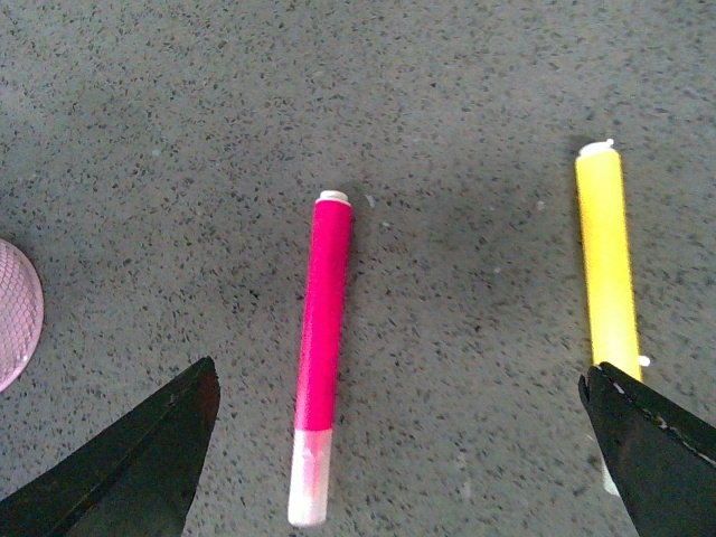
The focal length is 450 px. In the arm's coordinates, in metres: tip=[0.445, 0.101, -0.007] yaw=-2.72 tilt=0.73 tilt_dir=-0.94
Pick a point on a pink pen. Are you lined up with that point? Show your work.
Pink pen: pixel (331, 212)
Spot straight below the gripper: (413, 368)
Gap right in the image ≈ -0.032 m
Gap up in the image ≈ 0.061 m
Image right, in the arm's axes = (cos(yaw), sin(yaw)) = (cos(-2.72), sin(-2.72)) = (-0.912, -0.409)
Image up, in the arm's axes = (-sin(yaw), cos(yaw)) = (0.409, -0.912)
Move = gap right * image right + gap up * image up = -0.032 * (-0.912, -0.409) + 0.061 * (0.409, -0.912) = (0.054, -0.043) m
Target = tip + move = (0.445, 0.101) + (0.054, -0.043) = (0.499, 0.058) m
Distance to move = sqrt(0.054^2 + (-0.043)^2) = 0.069 m
Lined up (within 0.02 m)? 0.069 >= 0.02, so no
